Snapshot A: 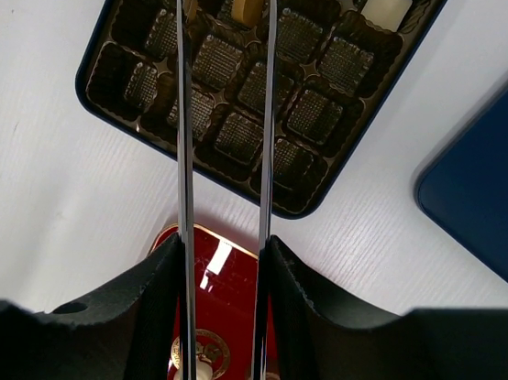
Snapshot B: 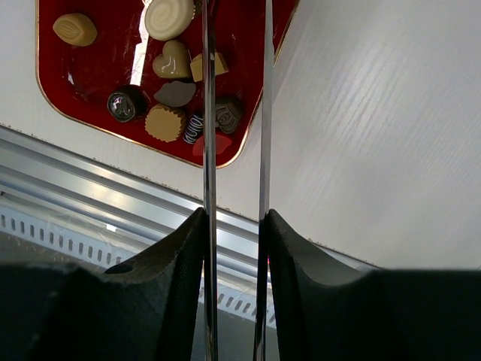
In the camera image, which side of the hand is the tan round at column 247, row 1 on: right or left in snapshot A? Right.
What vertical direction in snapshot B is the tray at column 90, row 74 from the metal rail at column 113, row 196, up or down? Up.
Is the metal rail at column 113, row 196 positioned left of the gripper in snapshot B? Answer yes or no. Yes.
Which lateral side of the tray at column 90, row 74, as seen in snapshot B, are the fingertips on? Right.
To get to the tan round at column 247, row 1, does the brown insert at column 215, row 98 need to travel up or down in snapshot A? Up.
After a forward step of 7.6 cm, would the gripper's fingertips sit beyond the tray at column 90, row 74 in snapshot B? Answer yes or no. No.
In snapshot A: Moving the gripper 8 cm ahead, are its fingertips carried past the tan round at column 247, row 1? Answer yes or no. No.
